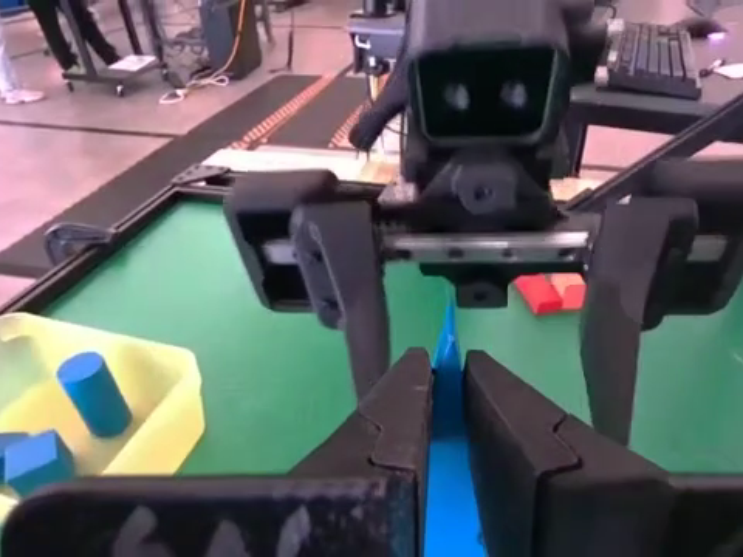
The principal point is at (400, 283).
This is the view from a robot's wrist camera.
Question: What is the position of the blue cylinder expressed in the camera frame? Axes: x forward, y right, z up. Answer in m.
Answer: [0.342, -0.218, -0.064]

